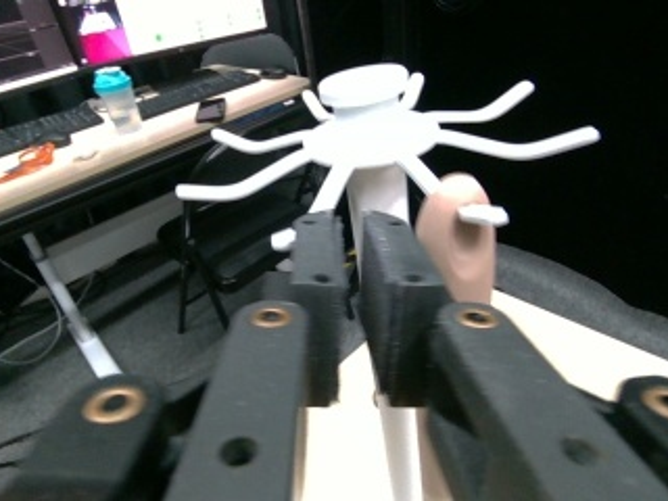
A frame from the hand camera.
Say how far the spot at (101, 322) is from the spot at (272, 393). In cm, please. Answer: about 189.5 centimetres
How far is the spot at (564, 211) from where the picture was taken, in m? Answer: about 1.401 metres
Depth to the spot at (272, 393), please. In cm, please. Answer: about 5.9 centimetres
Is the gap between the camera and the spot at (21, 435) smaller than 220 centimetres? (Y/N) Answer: Y
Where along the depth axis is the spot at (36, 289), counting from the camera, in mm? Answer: about 1842 millimetres
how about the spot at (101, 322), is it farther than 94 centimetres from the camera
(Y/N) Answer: Y
